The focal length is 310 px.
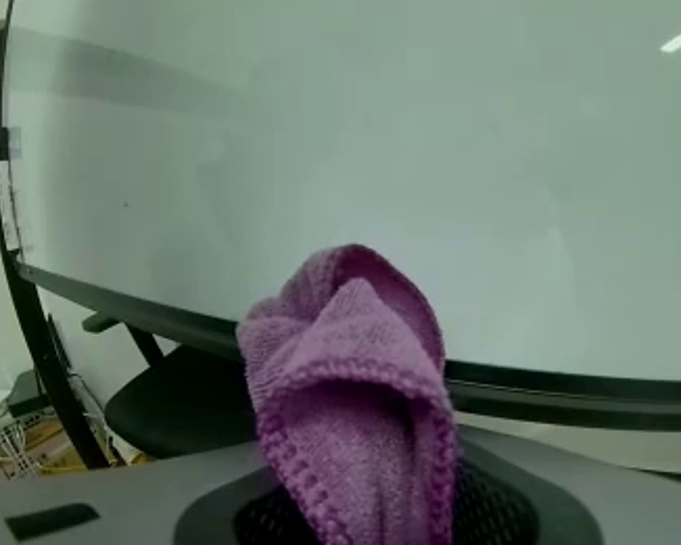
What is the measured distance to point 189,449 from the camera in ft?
1.831

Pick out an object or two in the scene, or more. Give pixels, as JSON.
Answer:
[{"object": "purple knitted cloth", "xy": [358, 418]}]

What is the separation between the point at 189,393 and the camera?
0.685m

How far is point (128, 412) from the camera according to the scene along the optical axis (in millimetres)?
635

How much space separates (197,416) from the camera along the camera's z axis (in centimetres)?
62.2
